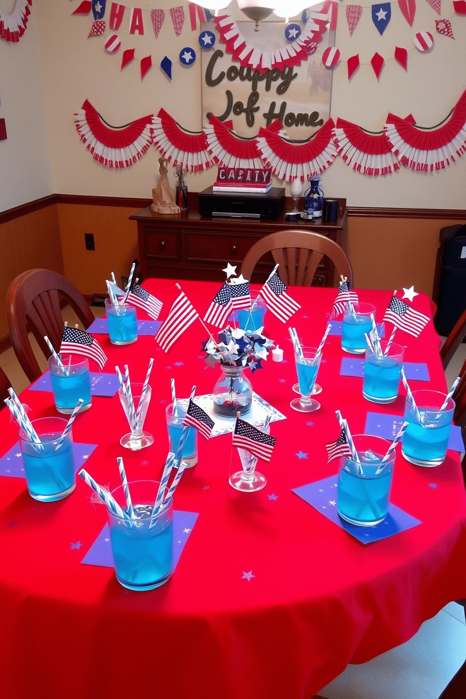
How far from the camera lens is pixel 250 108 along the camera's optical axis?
3543mm

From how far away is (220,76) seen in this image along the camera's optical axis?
11.5ft

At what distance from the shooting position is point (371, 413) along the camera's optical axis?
1409mm

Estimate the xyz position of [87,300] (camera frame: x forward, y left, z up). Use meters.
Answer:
(4.17, 1.00, 0.34)

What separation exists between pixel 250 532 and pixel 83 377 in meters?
0.59

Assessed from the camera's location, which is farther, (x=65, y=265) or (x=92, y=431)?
(x=65, y=265)

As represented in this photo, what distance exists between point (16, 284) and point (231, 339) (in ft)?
2.65

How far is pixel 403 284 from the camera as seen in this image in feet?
12.5

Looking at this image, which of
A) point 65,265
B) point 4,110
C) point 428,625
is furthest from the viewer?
point 65,265

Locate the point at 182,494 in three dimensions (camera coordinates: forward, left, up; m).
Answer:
(1.14, 0.09, -0.27)

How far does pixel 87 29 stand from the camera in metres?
3.57

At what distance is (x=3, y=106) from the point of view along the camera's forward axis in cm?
339

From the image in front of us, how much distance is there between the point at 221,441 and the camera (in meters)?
1.30

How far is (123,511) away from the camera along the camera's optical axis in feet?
3.12

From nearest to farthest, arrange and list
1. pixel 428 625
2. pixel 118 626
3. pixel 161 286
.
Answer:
1. pixel 118 626
2. pixel 428 625
3. pixel 161 286

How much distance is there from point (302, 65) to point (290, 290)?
1801mm

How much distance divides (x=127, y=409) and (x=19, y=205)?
9.00 feet

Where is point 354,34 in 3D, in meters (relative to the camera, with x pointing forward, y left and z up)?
(3.32, -0.67, 1.74)

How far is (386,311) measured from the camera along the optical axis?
182 cm

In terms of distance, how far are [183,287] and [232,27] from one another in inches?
75.3

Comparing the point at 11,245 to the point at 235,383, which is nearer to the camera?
the point at 235,383

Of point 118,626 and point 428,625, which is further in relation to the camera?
point 428,625

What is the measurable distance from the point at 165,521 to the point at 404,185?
10.3 feet
